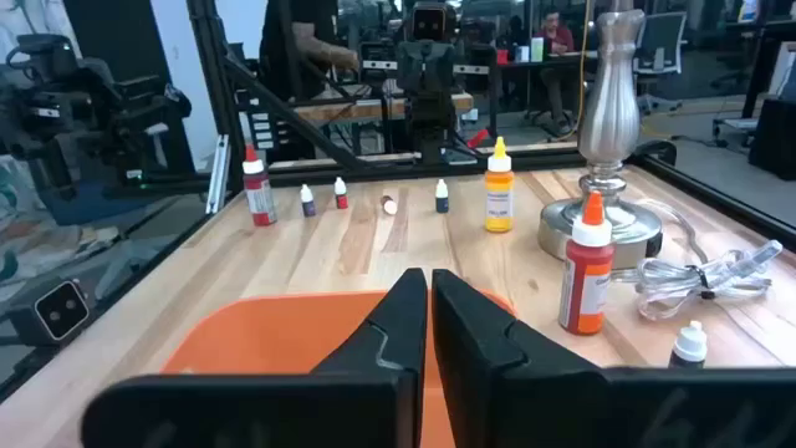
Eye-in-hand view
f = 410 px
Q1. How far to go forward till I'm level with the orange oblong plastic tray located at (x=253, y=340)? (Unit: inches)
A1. The orange oblong plastic tray located at (x=253, y=340): 5.4 in.

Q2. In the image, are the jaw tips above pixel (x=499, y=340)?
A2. Yes.

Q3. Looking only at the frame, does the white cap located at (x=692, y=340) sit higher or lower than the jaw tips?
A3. In the frame, the white cap located at (x=692, y=340) appears lower than the jaw tips.

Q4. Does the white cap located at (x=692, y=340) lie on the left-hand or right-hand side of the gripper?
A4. Going by the photo, right.

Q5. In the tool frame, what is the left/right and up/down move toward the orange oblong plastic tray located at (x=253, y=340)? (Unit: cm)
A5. The sideways and vertical offset from the gripper's axis to the orange oblong plastic tray located at (x=253, y=340) is 11.0 cm to the left and 11.9 cm down.

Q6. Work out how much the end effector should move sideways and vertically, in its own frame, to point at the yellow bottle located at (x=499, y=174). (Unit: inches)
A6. The sideways and vertical offset from the gripper's axis to the yellow bottle located at (x=499, y=174) is 4.5 in to the right and 2.5 in down.

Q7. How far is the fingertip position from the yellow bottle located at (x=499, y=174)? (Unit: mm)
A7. Distance is 406 mm.

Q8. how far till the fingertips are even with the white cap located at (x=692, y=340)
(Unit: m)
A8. Something like 0.127 m.

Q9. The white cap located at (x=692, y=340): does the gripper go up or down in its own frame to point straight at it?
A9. For pointing at the white cap located at (x=692, y=340), the required vertical shift in the gripper frame is down.

